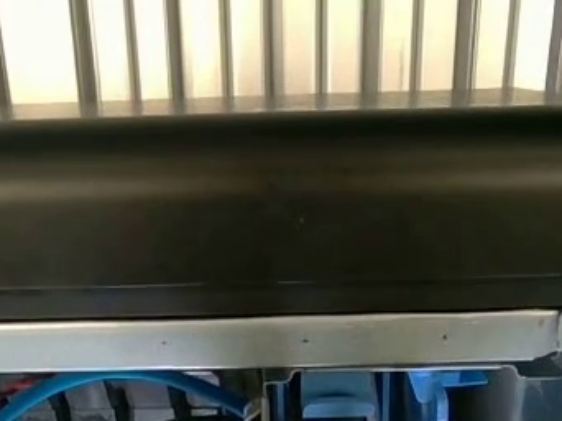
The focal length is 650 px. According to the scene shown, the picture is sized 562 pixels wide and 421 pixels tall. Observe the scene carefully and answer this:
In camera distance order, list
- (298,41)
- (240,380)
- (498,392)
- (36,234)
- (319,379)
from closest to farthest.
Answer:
(36,234), (319,379), (498,392), (240,380), (298,41)

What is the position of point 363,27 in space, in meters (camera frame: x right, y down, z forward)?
(0.034, -0.076, 0.282)

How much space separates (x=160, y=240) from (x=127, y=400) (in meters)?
0.11

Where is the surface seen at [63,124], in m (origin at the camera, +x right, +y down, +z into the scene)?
(-0.043, -0.017, 0.127)

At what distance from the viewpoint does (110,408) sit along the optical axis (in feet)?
0.69

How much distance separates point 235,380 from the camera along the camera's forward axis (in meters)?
0.20

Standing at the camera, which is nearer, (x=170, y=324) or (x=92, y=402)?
(x=170, y=324)

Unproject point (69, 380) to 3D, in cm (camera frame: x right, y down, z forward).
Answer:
(-5.9, 4.8, 17.5)

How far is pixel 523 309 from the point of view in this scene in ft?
0.42

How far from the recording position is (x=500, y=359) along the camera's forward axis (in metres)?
0.13

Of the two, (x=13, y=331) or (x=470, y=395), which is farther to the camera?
(x=470, y=395)

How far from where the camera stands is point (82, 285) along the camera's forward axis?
122 mm

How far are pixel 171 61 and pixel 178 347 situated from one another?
7.15 inches

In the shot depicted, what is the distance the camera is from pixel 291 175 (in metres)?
0.12

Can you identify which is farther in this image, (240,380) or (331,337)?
(240,380)

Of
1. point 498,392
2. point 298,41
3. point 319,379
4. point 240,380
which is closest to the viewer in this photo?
point 319,379

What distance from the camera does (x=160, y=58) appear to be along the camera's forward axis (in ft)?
0.93

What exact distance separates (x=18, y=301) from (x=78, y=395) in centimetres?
9.6

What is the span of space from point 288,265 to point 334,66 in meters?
0.18

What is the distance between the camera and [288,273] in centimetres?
12.4

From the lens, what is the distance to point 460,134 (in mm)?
125

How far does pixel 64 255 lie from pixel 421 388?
0.316 feet
